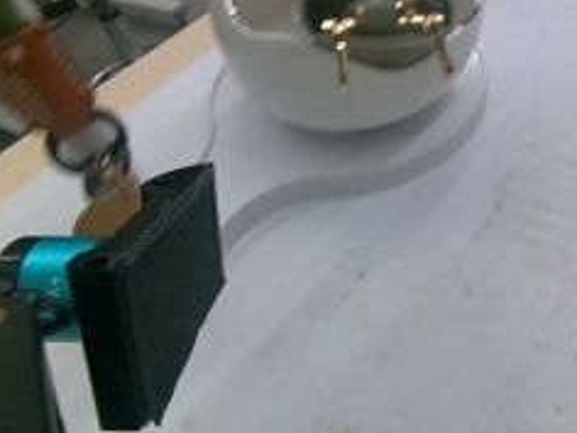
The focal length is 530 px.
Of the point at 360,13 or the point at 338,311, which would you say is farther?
the point at 338,311

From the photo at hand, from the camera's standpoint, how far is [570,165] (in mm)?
257

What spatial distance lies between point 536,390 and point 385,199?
116 millimetres

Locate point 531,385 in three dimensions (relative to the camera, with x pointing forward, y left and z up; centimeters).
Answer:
(19.5, -9.3, -6.5)

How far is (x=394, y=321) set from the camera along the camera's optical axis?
0.741 feet

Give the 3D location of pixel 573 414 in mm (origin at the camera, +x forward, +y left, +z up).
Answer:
(185, -104, -73)

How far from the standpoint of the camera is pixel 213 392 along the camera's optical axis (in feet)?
0.744

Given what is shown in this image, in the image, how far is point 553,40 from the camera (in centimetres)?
32.6

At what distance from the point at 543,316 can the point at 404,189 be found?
94 mm

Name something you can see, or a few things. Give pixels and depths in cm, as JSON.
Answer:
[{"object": "orange-tipped stand", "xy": [42, 81], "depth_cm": 17.9}]

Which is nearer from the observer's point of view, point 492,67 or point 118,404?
point 118,404

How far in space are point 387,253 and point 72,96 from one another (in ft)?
0.479

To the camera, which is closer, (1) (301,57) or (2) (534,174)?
(1) (301,57)

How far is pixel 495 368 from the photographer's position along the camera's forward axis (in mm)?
203

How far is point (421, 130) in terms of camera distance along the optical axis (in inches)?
10.89

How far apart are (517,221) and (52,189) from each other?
0.861 ft

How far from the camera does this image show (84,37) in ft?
5.739

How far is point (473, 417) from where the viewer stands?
194mm
